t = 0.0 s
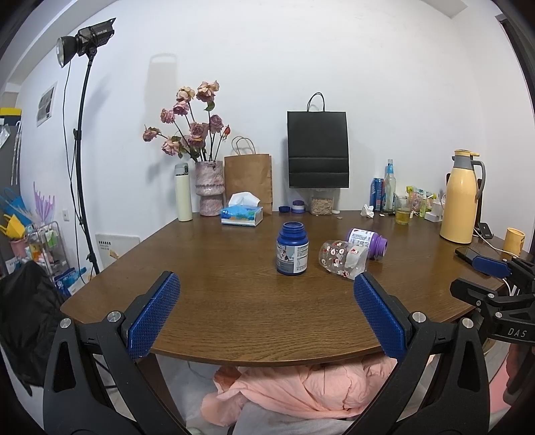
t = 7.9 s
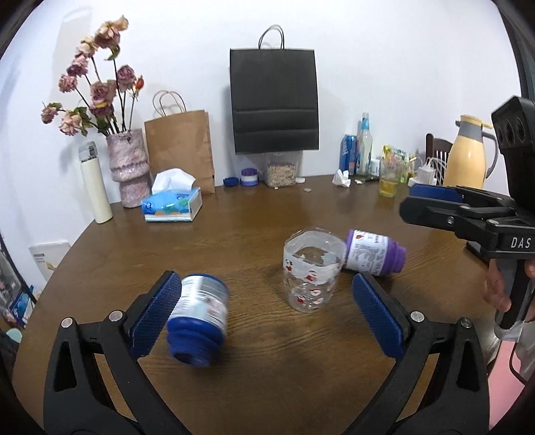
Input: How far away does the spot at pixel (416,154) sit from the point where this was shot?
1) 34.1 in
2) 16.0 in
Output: 1
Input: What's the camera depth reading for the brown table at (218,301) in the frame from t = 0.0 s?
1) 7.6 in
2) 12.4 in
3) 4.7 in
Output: 2
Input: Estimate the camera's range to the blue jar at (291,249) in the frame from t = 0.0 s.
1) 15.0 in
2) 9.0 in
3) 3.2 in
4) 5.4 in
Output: 1
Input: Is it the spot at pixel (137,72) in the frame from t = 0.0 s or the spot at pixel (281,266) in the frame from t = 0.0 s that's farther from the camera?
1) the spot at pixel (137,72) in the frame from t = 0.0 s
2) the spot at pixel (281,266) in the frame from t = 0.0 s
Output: 1
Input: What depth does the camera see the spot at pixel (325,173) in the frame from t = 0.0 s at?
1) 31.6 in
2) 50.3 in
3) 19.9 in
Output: 1
